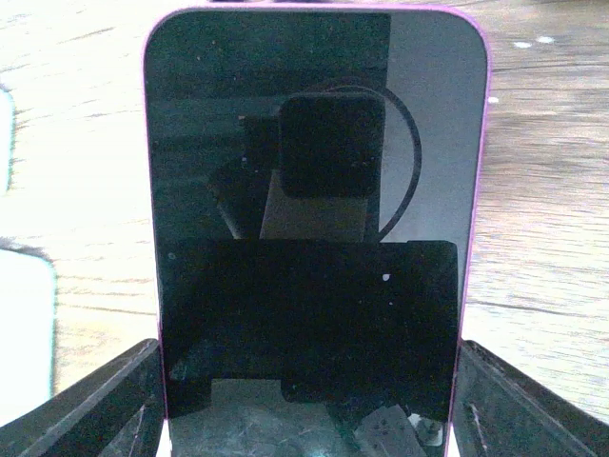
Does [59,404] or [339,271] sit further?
[339,271]

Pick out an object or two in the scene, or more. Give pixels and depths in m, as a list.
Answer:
- pink-edged phone (314, 190): 0.079 m

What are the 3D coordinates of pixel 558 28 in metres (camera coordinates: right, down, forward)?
(0.105, -0.082, 0.151)

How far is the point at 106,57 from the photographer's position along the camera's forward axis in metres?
0.22

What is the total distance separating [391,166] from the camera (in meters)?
0.08

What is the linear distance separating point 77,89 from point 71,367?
7.44 inches

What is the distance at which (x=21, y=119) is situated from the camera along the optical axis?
0.25 meters

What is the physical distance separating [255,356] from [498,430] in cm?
5.2

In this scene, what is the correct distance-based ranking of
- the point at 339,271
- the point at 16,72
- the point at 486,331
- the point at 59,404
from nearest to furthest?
1. the point at 59,404
2. the point at 339,271
3. the point at 486,331
4. the point at 16,72

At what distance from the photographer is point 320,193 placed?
0.08 m

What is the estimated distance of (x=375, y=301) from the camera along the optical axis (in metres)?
0.08

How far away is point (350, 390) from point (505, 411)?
3.2 centimetres

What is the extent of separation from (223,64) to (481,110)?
0.176 feet

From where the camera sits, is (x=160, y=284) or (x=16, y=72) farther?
(x=16, y=72)

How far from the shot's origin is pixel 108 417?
0.223 ft

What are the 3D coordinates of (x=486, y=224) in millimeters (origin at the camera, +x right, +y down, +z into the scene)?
(83, -2, 167)

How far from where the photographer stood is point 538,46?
0.15 m

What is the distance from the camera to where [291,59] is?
7.4cm
